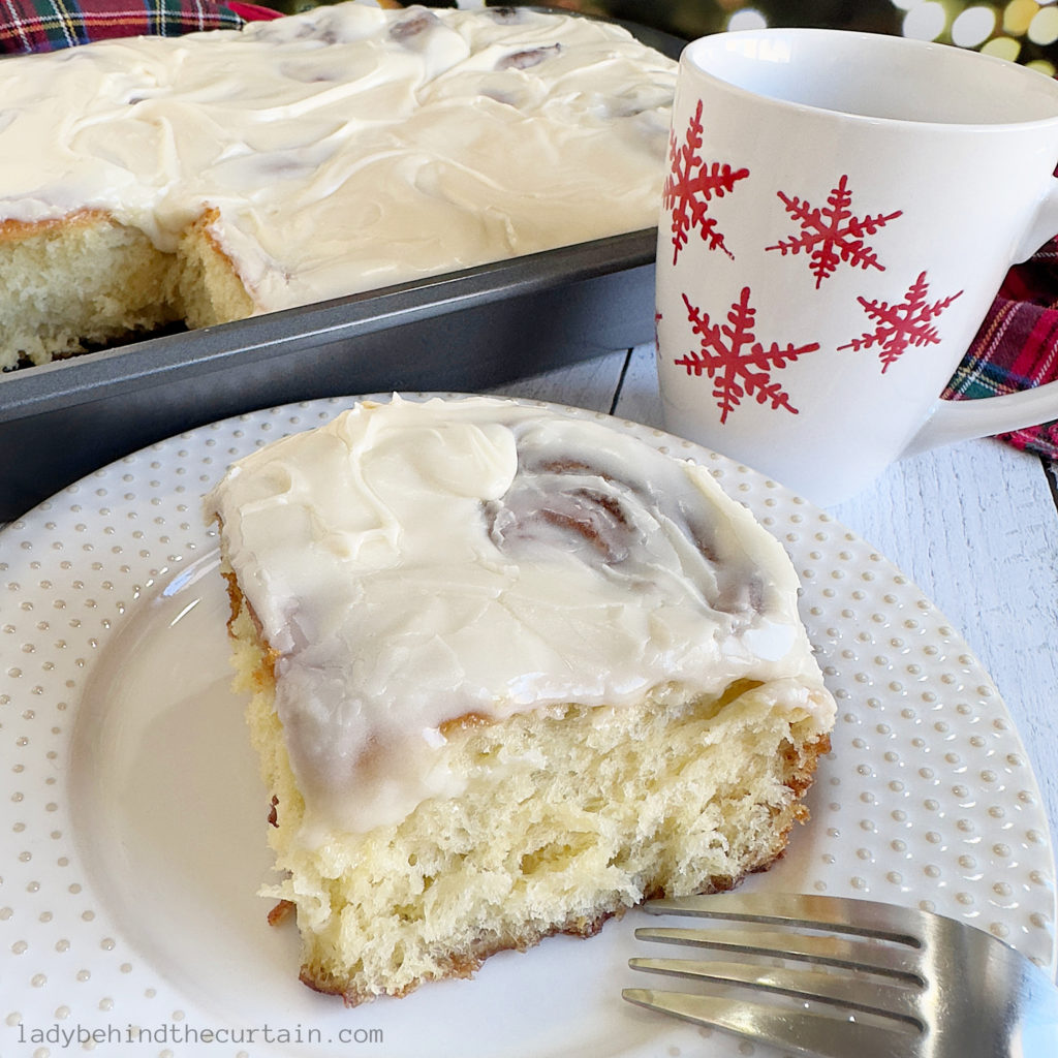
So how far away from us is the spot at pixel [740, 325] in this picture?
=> 27.9 cm
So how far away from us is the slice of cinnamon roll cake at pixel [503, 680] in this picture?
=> 20.6 cm
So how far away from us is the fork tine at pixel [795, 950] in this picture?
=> 20.8 cm
